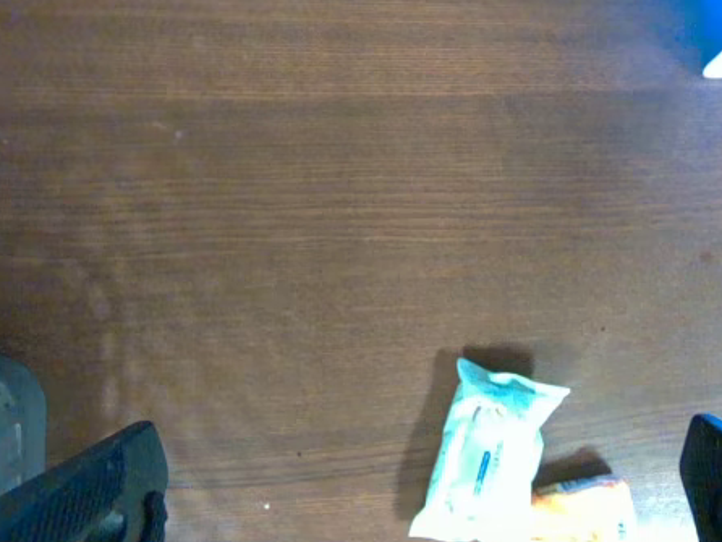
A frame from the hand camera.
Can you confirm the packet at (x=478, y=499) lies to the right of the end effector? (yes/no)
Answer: Yes
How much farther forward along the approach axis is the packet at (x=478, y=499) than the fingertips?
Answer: 0.172 m
